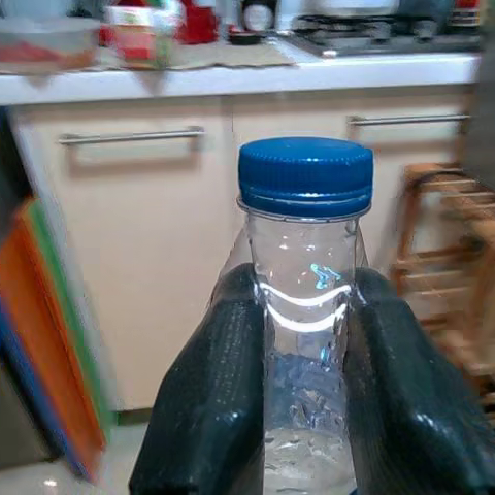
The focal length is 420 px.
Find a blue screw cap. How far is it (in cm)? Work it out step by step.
Location: (306, 173)
Endpoints: (238, 177), (372, 177)
Span in pixels = 372 − 238 = 134 px
Actual span ≈ 2.6 cm
Depth = focal length × actual span ÷ span in pixels = 420 × 2.6 ÷ 134 = 8.1 cm
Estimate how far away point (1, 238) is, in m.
0.60
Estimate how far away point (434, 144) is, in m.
0.69
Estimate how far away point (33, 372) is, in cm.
68.5
